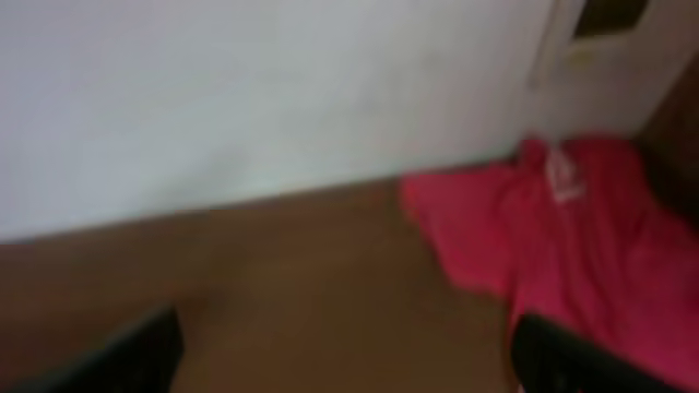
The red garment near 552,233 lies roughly 442 mm from the fingertips.
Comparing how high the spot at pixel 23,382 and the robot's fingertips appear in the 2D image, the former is lower.
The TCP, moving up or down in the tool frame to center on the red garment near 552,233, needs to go 159 mm down.
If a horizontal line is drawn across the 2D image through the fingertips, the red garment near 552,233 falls above it.
